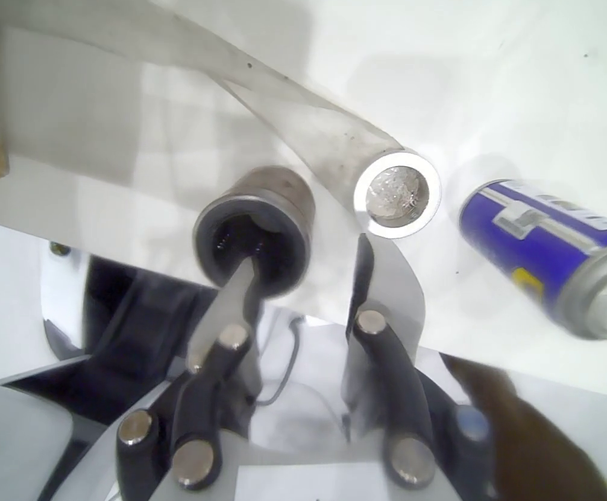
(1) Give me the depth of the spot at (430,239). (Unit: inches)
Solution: ~7.5 inches.
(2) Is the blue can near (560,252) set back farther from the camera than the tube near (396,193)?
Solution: No.
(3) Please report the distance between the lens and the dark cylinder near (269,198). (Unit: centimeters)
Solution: ~12.2 centimeters.
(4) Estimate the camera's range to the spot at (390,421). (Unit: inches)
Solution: ~2.5 inches.
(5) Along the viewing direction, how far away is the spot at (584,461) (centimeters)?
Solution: ~45.1 centimeters.
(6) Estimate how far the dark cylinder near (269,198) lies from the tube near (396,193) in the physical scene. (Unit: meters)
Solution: ~0.090 meters.
